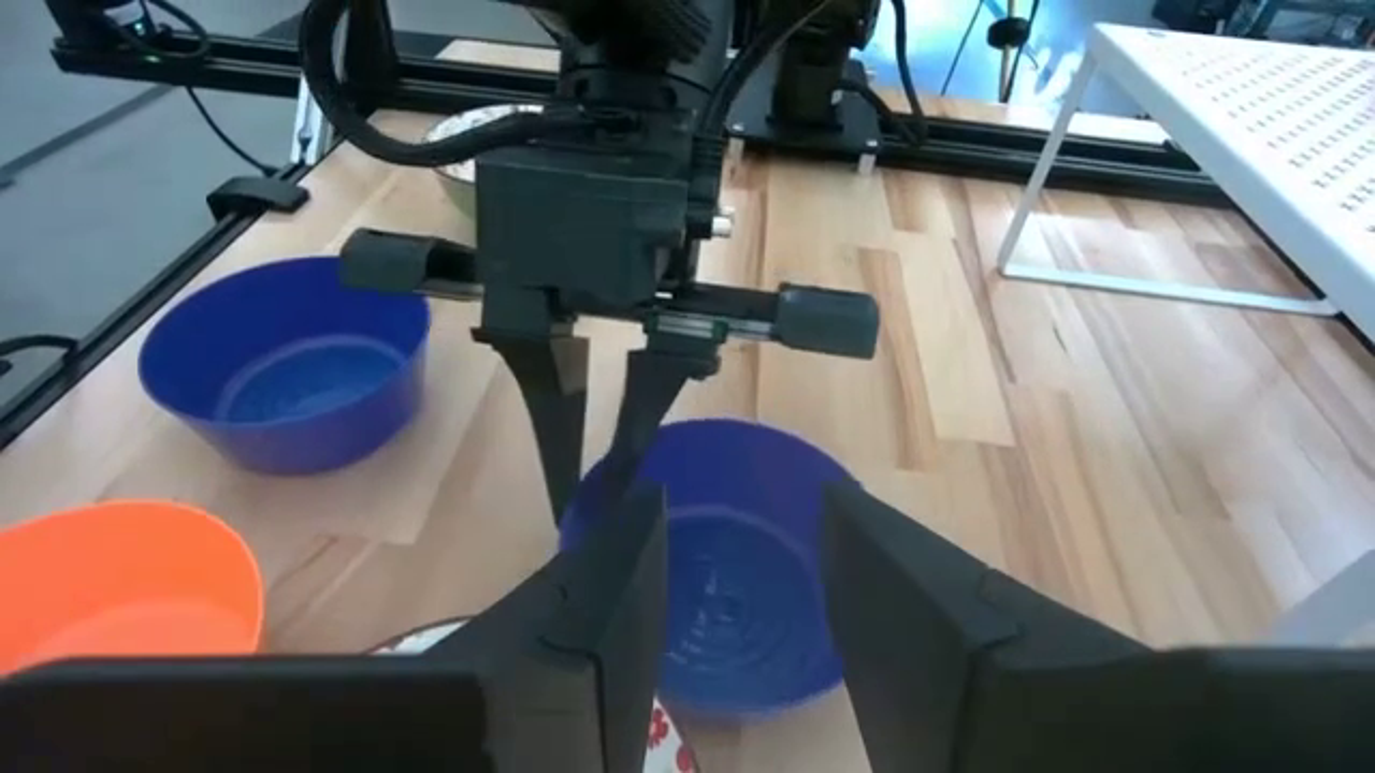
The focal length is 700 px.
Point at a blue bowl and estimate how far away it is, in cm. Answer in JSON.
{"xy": [284, 355], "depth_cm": 35.9}
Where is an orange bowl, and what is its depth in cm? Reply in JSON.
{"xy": [132, 580], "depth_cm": 25.2}
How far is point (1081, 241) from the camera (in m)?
0.510
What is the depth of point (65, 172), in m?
1.940
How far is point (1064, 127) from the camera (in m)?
0.408
